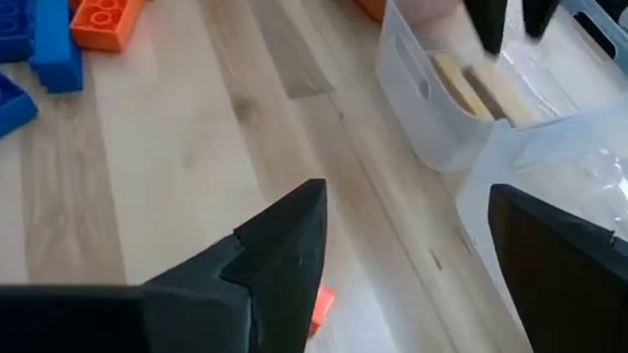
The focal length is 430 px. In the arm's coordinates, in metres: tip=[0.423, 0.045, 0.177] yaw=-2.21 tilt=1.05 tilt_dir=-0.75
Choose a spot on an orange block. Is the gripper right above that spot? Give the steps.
Orange block: pixel (108, 13)
Spot straight below the gripper: (331, 351)
Error right in the image ≈ -0.192 m
Error up in the image ≈ 0.218 m
Image right, in the arm's axes = (cos(yaw), sin(yaw)) = (cos(-2.21), sin(-2.21)) = (-0.597, -0.803)
Image up, in the arm's axes = (-sin(yaw), cos(yaw)) = (0.803, -0.597)
Move = error right × image right + error up × image up = -0.192 × (-0.597, -0.803) + 0.218 × (0.803, -0.597) = (0.290, 0.024) m
Goal = tip + move = (0.423, 0.045) + (0.290, 0.024) = (0.713, 0.069) m
Distance to move = √(0.290² + 0.024²) = 0.291 m
Lined up (within 0.02 m)? 0.291 ≥ 0.02, so no
